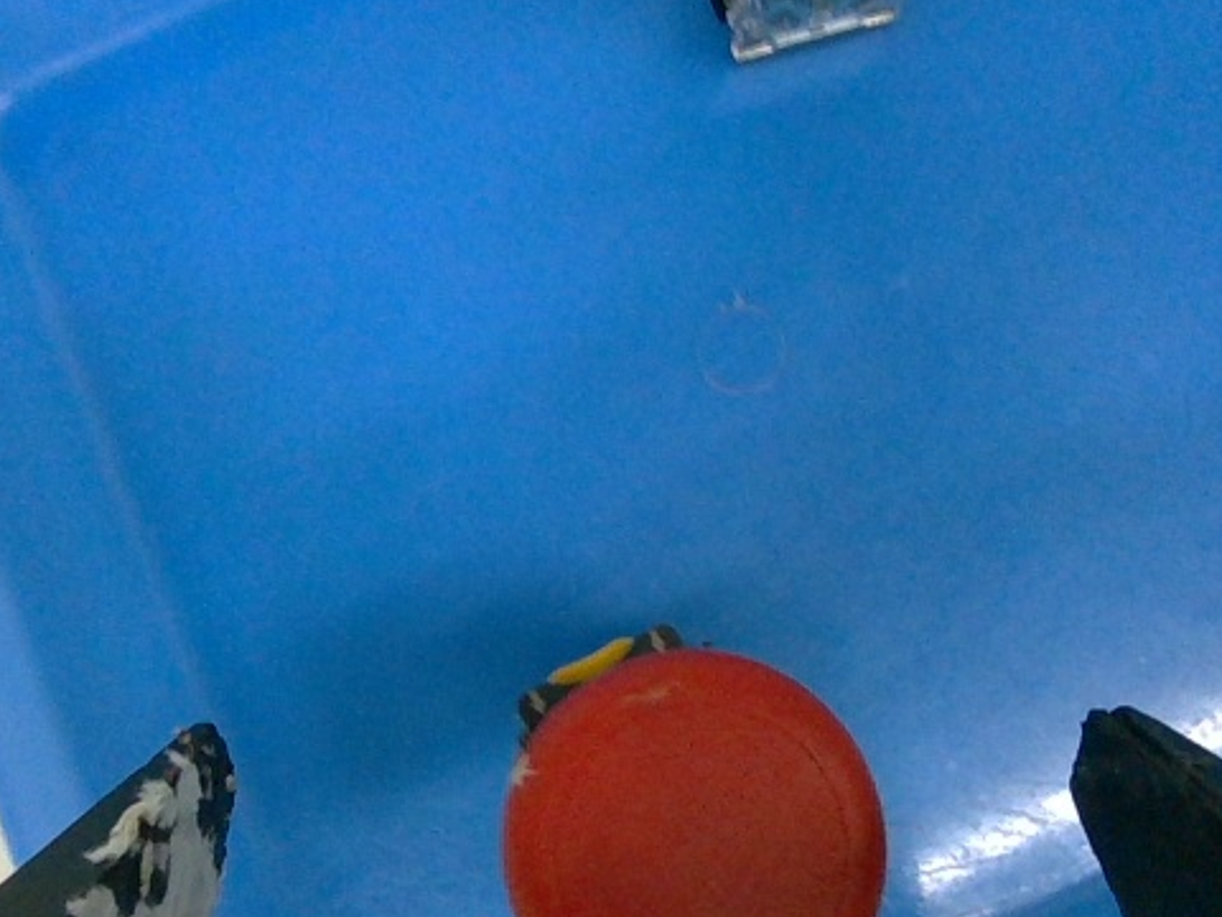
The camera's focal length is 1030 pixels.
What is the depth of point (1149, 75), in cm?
19.2
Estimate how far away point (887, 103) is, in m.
0.192
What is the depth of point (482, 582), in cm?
18.1
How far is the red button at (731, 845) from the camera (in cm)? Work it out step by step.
Physical size ≈ 3.8 cm
Edges: (504, 813), (884, 867)
Apparent size = √((884 − 504)² + (867 − 813)²) = 384 px
Depth = focal length × physical size ÷ apparent size = 1030 × 3.8 ÷ 384 = 10.2 cm
